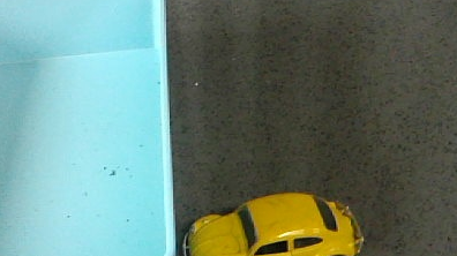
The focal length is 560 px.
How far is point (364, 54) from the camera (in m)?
0.50
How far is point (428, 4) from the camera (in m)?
0.53
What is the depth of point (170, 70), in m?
0.52
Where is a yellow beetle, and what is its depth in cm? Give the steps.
Position in the image: (291, 231)
Opposite edges: (183, 254), (355, 220)
Apparent size = √((355 - 183)² + (254 - 220)²) = 175 px
True size ≈ 11.3 cm
Distance = focal length · true size / apparent size = 560 · 11.3 / 175 = 36.2 cm
